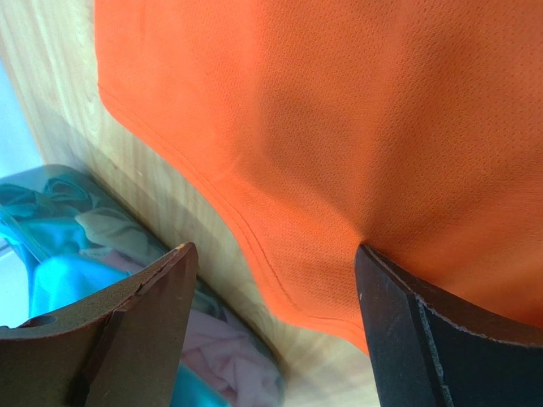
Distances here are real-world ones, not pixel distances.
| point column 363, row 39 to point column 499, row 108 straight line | 40 millimeters |
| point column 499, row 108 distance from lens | 88 millimeters |
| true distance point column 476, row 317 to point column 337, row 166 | 70 millimeters |
